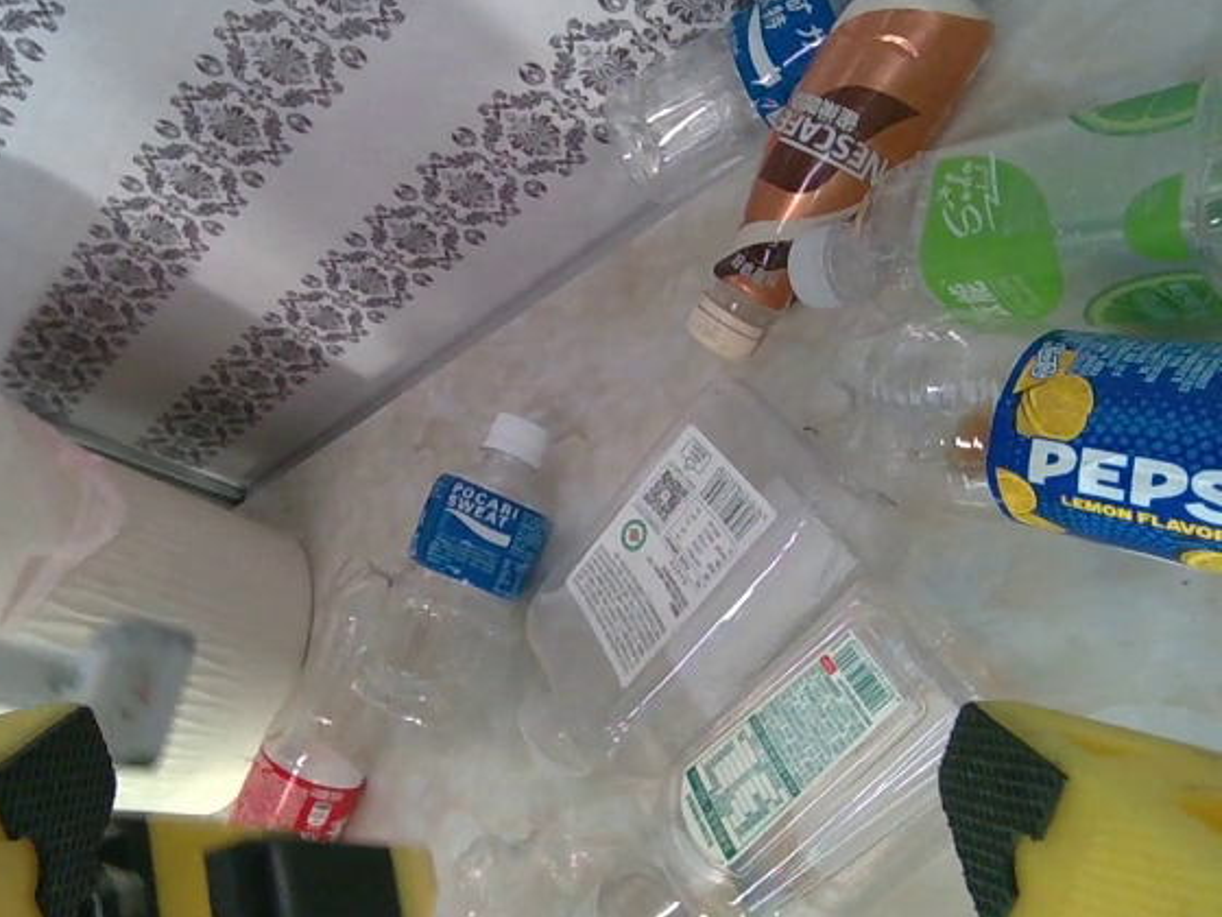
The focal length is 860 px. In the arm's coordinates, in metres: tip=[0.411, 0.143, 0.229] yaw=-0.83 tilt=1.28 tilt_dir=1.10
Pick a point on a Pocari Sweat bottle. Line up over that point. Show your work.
Pocari Sweat bottle: pixel (448, 636)
Going straight down, the gripper lands at: (1108, 899)
Error right in the picture ≈ -0.280 m
Error up in the picture ≈ 0.161 m
Picture right, in the arm's axes = (cos(yaw), sin(yaw)) = (cos(-0.83), sin(-0.83)) = (0.675, -0.738)
Picture up, in the arm's axes = (-sin(yaw), cos(yaw)) = (0.738, 0.675)
Move = error right · picture right + error up · picture up = -0.280 · (0.675, -0.738) + 0.161 · (0.738, 0.675) = (-0.070, 0.315) m
Goal = tip + move = (0.411, 0.143) + (-0.070, 0.315) = (0.341, 0.458) m
Length of the move = √((-0.070)² + 0.315²) = 0.323 m
Lined up to begin with (within 0.02 m)? 0.323 ≥ 0.02, so no
